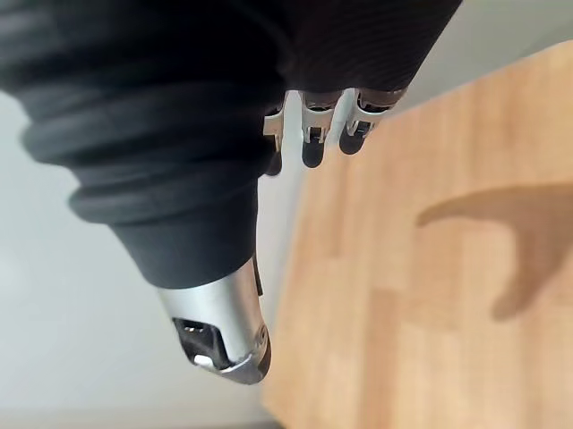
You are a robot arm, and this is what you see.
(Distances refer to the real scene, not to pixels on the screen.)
(1) Now find how far pixel column 319, row 34 is from pixel column 83, row 184.
Solution: 6.4 centimeters
(2) Checking: how far is pixel column 319, row 34 from my camera right now?
Solution: 6.4 centimeters
(3) Which is closer to the camera if you compare pixel column 415, row 71 and pixel column 83, row 184?
Solution: pixel column 83, row 184
(4) What's the range from the camera to pixel column 299, row 27?
Solution: 6.1 centimeters
